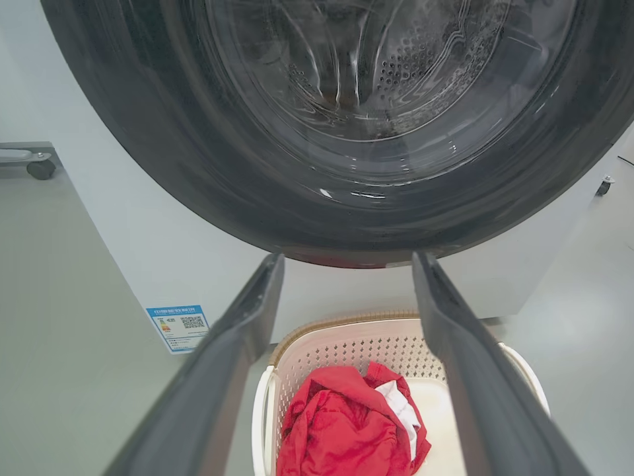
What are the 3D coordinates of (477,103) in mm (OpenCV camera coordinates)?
(166, -140, 324)

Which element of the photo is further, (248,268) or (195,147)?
(248,268)

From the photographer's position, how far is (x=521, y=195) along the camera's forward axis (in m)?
0.339

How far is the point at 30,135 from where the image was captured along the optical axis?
1.017 meters

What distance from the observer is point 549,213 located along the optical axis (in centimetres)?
40.3

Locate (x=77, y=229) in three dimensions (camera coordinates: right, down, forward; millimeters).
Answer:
(-567, -21, 804)

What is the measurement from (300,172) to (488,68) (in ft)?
0.701

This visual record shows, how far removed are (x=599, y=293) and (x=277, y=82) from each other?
2.607 ft

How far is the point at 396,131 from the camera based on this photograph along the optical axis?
339mm

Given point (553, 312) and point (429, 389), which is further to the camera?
point (553, 312)

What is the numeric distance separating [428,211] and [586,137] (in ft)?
0.569

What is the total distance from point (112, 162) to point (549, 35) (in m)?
0.419

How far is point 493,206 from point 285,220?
0.229 meters

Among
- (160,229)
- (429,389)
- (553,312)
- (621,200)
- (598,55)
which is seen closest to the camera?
(598,55)

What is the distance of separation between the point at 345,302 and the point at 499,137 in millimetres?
290

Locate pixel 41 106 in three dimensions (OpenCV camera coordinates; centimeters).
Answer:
(-23.1, -11.0, 28.4)

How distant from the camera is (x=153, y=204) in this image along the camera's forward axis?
345 mm

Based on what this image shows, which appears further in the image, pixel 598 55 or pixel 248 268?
pixel 248 268

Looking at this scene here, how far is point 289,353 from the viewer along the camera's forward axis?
0.404 m

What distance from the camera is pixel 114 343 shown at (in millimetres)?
566

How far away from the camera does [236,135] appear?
0.295 metres

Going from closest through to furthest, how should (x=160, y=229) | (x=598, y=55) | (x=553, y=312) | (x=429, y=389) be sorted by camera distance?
(x=598, y=55), (x=160, y=229), (x=429, y=389), (x=553, y=312)

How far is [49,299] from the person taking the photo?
0.635m
